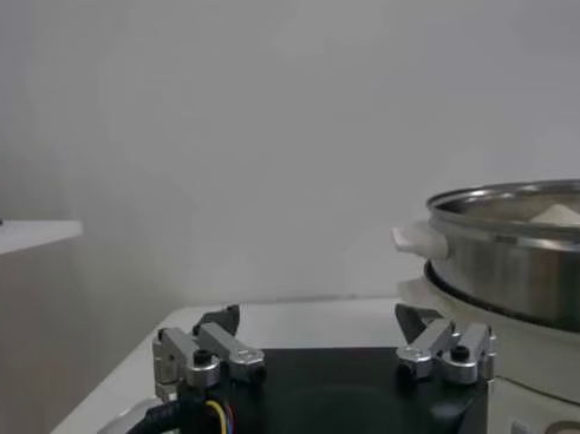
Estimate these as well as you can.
**Question:** How far away does pixel x=500, y=294 sit from the point where this was shot?
**Answer:** Roughly 28.7 centimeters.

**Question:** Can you tell how far pixel x=67, y=50 is from the camera?
**Answer:** The camera is 75.0 centimeters from pixel x=67, y=50.

**Question:** Does pixel x=540, y=236 appear closer to the camera than pixel x=15, y=238 in this picture?
**Answer:** Yes

**Question:** Estimate the distance between the camera and pixel x=558, y=211.
**Answer:** Looks like 42.0 centimeters.

